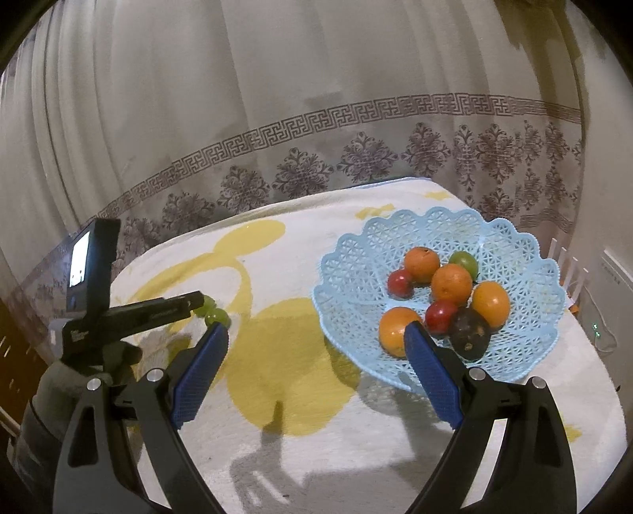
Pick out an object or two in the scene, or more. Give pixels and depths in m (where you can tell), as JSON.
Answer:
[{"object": "light blue lattice basket", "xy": [510, 245], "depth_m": 0.185}, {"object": "white router", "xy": [570, 269]}, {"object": "green tomatoes", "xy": [214, 314], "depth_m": 0.261}]

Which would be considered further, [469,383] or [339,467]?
[339,467]

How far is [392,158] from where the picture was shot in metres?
0.522

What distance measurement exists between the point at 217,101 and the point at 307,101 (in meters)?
0.201

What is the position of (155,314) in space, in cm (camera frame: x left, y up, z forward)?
(13.2, -4.6, 16.8)

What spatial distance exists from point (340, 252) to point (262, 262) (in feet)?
0.542

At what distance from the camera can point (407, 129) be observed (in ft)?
1.558

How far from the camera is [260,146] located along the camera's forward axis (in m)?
0.501

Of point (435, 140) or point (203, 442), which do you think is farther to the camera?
point (435, 140)

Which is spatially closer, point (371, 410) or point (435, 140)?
point (371, 410)

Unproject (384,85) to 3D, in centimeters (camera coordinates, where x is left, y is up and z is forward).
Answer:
(-15.5, 38.2, 41.7)

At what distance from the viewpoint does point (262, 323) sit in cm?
26.2

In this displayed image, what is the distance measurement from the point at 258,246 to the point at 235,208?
0.771 feet

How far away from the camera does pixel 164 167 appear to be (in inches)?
20.02

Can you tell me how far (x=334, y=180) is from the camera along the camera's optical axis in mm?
564

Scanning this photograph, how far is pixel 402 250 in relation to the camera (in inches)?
10.17

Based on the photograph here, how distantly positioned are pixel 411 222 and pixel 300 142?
35.5 centimetres

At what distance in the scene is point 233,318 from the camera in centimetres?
28.2
